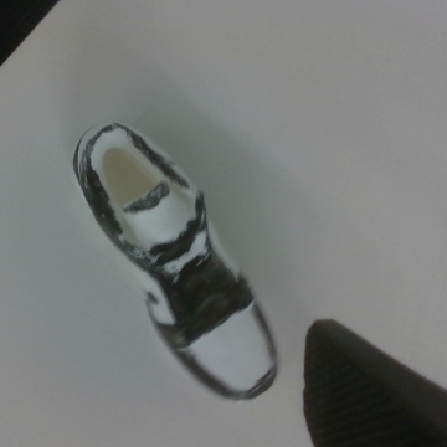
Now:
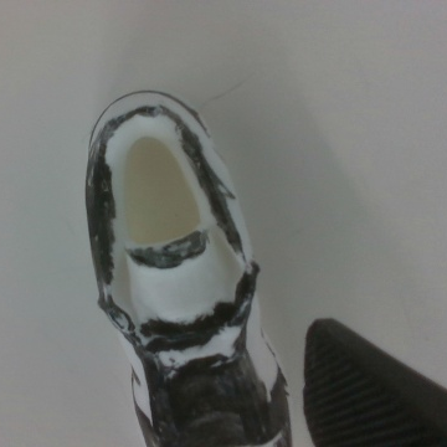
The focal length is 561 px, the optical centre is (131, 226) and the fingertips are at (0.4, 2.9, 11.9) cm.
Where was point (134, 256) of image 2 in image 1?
[132, 208]
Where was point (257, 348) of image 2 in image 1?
[220, 248]
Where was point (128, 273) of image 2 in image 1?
[129, 224]
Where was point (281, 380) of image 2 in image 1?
[241, 274]
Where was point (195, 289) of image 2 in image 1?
[172, 218]
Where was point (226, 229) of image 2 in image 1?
[177, 179]
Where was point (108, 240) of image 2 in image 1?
[111, 212]
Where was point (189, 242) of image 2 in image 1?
[160, 188]
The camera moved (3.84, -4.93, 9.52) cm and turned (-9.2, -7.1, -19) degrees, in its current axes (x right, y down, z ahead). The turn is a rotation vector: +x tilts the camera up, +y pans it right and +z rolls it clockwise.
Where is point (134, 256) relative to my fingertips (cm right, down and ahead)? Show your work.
Same point in image 1: (132, 208)
Lens distortion: small
Corrected for the turn = (132, 208) rotated by (9.2, 7.1, 19) degrees = (223, 131)
Disparity in y = 131 − 256 = -125 px
Pixels from centre = 131 − 226 = -95 px
Depth = (focal length × move down − pixels from centre × move ahead) ÷ disparity = (561 × (-4.93) − (-95) × 9.52) ÷ (-125) = (-2765.73 − (-904.4)) ÷ (-125) = -1861.33 ÷ (-125) = 14.9 cm
Right of the camera = (x − centre x) × depth ÷ focal length = (134 − 131) × 14.9 ÷ 561 = 0.1 cm
Down from the camera = (y − centre y) × depth ÷ focal length = (256 − 226) × 14.9 ÷ 561 = 0.8 cm
Offset = (right, down, depth) − fingertips = (0.1, 0.8, 14.9) − (0.4, 2.9, 11.9) = (-0.3, -2.1, 3.0) cm
Between the fingers? no
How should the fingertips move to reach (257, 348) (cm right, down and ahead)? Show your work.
Same point in image 1: (220, 248)
Lens distortion: small
Corrected for the turn = (220, 248) rotated by (9.2, 7.1, 19) degrees = (295, 199)
Disparity in y = 199 − 348 = -149 px
Pixels from centre = 199 − 226 = -27 px
Depth = (focal length × move down − pixels from centre × move ahead) ÷ disparity = (561 × (-4.93) − (-27) × 9.52) ÷ (-149) = (-2765.73 − (-257.04)) ÷ (-149) = -2508.69 ÷ (-149) = 16.8 cm
Right of the camera = (x − centre x) × depth ÷ focal length = (257 − 131) × 16.8 ÷ 561 = 3.8 cm
Down from the camera = (y − centre y) × depth ÷ focal length = (348 − 226) × 16.8 ÷ 561 = 3.7 cm
Offset = (right, down, depth) − fingertips = (3.8, 3.7, 16.8) − (0.4, 2.9, 11.9) = (3.4, 0.8, 4.9) cm
Between the fingers? no
